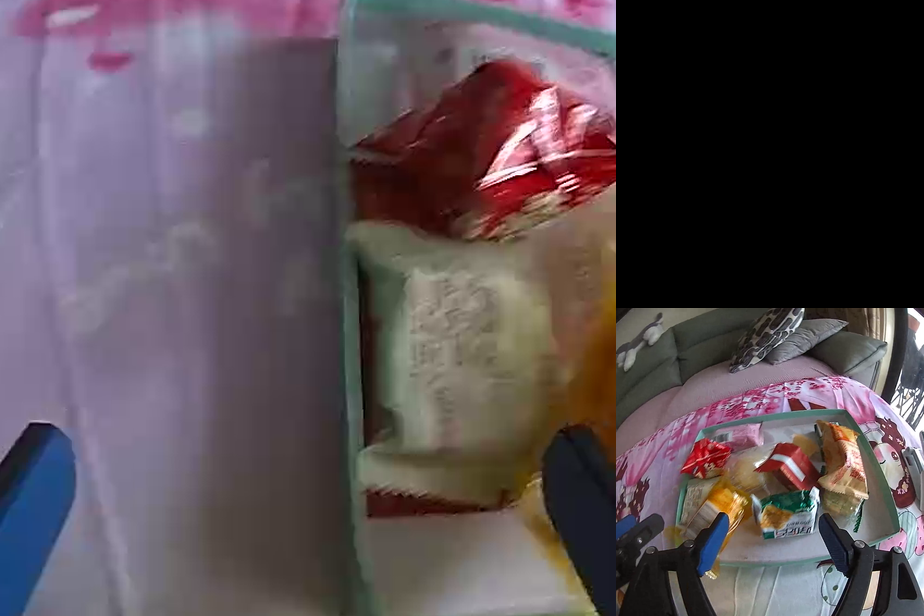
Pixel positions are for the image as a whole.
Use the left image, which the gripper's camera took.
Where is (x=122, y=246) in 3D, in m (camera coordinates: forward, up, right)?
(0.210, 0.019, -0.060)

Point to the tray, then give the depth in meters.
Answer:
(346, 268), 0.188 meters

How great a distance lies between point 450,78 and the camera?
0.223 m

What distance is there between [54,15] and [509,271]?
0.207 meters

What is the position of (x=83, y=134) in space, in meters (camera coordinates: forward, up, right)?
(0.225, 0.061, -0.081)

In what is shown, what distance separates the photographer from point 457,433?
171mm

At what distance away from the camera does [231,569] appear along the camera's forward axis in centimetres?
17.5

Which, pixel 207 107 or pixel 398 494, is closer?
pixel 398 494

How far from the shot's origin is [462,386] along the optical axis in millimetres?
177

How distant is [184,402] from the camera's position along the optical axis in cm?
19.3

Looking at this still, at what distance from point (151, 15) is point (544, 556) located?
9.84 inches

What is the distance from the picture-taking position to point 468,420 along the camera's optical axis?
0.173 meters

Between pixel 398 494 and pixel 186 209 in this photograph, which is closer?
pixel 398 494

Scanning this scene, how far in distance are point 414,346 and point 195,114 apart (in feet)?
0.400

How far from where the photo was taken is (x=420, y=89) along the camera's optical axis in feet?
0.748

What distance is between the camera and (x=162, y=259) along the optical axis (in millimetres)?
211

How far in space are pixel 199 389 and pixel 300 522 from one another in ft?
0.161

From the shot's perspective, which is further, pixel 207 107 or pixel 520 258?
pixel 207 107
